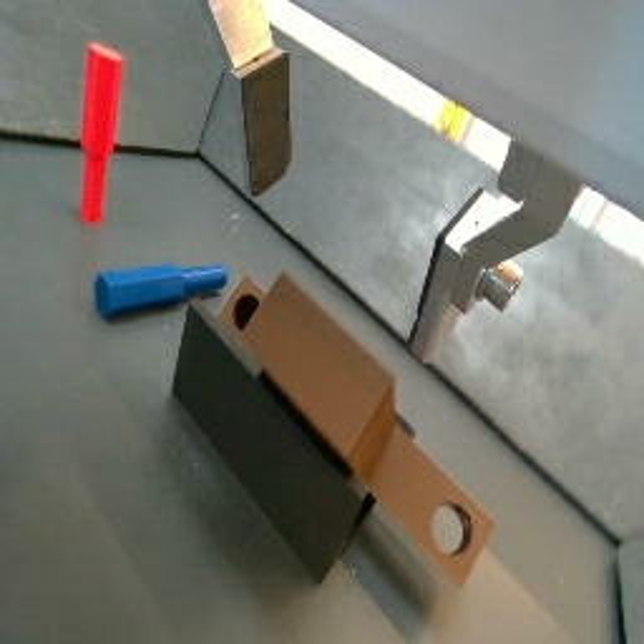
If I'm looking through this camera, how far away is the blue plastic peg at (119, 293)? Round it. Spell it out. Twenty-five centimetres.
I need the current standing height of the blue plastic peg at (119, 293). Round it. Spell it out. Two centimetres.
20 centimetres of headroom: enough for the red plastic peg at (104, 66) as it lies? Yes.
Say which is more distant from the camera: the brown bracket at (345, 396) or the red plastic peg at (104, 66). The red plastic peg.
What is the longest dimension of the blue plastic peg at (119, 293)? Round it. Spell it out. Ten centimetres.
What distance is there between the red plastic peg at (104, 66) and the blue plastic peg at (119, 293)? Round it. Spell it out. Thirteen centimetres.
